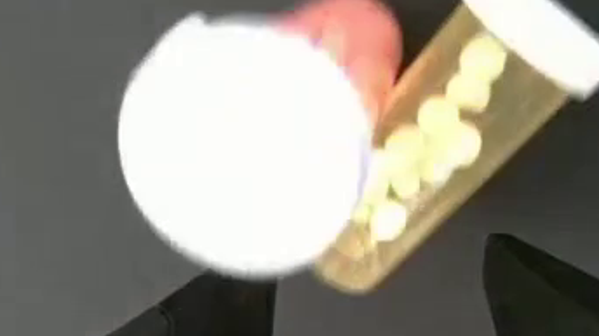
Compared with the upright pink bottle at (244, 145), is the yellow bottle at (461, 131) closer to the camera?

nope

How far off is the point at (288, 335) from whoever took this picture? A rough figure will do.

15 centimeters

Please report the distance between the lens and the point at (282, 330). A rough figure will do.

15 centimeters

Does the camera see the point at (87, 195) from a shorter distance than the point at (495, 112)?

nope

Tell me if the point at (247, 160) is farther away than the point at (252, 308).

nope

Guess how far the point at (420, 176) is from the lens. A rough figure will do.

10 centimeters

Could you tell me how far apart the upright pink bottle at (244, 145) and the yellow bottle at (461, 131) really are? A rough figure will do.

5 centimeters

